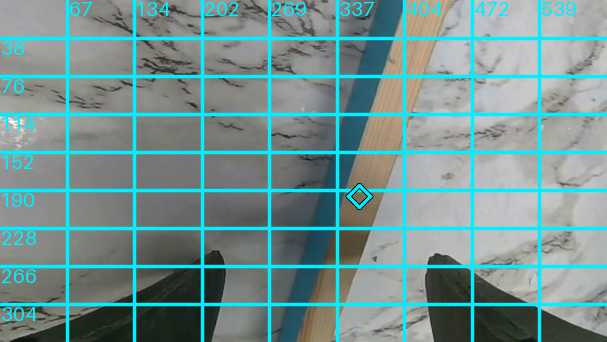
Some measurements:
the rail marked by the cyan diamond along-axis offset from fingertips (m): 0.017
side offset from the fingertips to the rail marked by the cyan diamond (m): right by 0.011
